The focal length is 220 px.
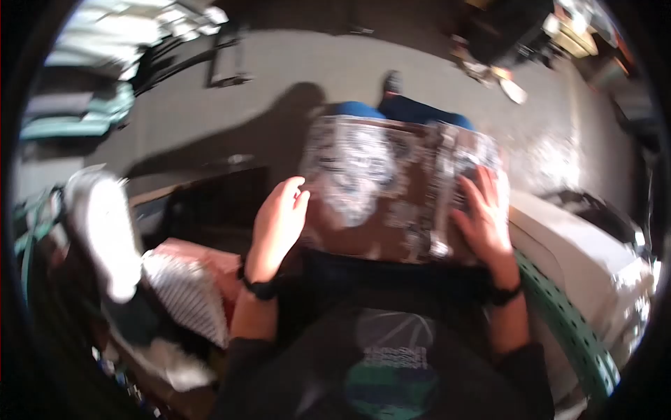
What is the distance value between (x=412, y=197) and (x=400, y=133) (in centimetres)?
12.2

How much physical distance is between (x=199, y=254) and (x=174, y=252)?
0.272ft

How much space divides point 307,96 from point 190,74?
0.90 meters

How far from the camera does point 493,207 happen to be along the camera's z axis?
300mm

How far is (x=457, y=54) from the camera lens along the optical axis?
851 mm

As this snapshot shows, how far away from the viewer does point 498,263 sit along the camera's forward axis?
26.7cm

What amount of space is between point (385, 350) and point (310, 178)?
320 mm

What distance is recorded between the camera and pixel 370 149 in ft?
1.23

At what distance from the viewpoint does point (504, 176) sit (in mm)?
336

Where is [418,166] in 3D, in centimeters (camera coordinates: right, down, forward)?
(14.3, -7.2, 37.0)

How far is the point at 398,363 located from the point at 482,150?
1.246 feet

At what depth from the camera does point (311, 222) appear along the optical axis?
38.6 cm

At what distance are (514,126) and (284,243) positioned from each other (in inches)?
56.72

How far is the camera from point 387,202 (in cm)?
37.3

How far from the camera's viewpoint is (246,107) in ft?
3.54

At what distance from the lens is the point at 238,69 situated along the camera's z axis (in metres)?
0.96

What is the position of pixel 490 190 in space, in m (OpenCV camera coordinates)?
(0.264, -0.028, 0.309)

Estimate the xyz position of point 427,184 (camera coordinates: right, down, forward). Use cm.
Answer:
(15.2, -3.8, 35.0)
